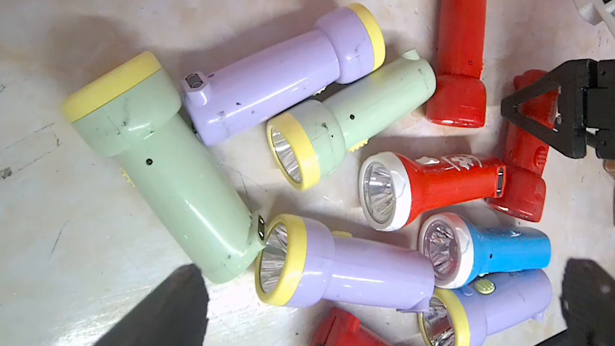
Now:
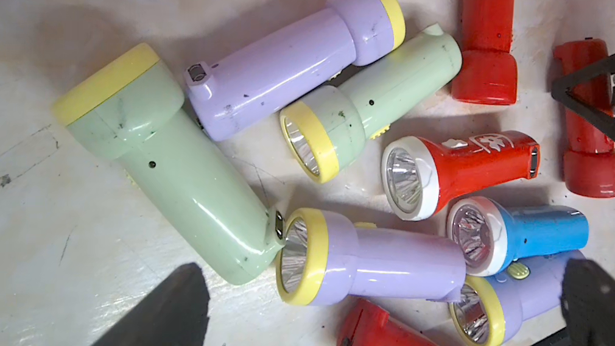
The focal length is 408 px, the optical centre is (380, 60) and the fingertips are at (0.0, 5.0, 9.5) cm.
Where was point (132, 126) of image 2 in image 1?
[133, 125]
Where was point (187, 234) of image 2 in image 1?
[175, 231]
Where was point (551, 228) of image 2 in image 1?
[516, 245]
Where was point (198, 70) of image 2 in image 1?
[195, 79]
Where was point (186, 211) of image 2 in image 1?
[177, 209]
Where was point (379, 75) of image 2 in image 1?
[360, 93]
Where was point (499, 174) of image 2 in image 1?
[468, 191]
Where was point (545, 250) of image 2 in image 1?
[510, 267]
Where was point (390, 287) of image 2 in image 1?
[363, 294]
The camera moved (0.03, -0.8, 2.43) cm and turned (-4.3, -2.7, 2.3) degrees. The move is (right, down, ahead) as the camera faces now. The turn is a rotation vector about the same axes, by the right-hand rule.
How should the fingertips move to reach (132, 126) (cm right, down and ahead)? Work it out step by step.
In image 1: (133, 125)
Lens distortion: small
With the camera's turn undone = (133, 125) rotated by (4.3, 2.7, -2.3) degrees = (163, 102)
Shift in x = 163 − 132 = 31 px
Pixels from centre = 163 − 380 = -217 px
Depth = (focal length × move right − pixels from centre × move ahead) / shift = (408 × 0.03 − (-217) × 2.43) / 31 = (12.24 − (-527.31)) / 31 = 539.55 / 31 = 17.4 cm
Right of the camera ≈ -10.6 cm
Down from the camera ≈ 2.6 cm
Offset = (right, down, depth) − fingertips = (-10.6, 2.6, 17.4) − (0.0, 5.0, 9.5) = (-10.6, -2.4, 7.9) cm
Between the fingers? no
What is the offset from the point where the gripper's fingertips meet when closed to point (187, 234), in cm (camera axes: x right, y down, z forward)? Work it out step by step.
In image 1: (175, 231)
Lens distortion: small
With the camera's turn undone = (175, 231) rotated by (4.3, 2.7, -2.3) degrees = (210, 200)
Shift in y = 200 − 234 = -34 px
Pixels from centre = 200 − 60 = 140 px
Depth = (focal length × move down − pixels from centre × move ahead) / shift = (408 × (-0.8) − 140 × 2.43) / (-34) = (-326.4 − 340.2) / (-34) = -666.6 / (-34) = 19.6 cm
Right of the camera ≈ -9.3 cm
Down from the camera ≈ 7.8 cm
Offset = (right, down, depth) − fingertips = (-9.3, 7.8, 19.6) − (0.0, 5.0, 9.5) = (-9.3, 2.8, 10.1) cm
Between the fingers? no
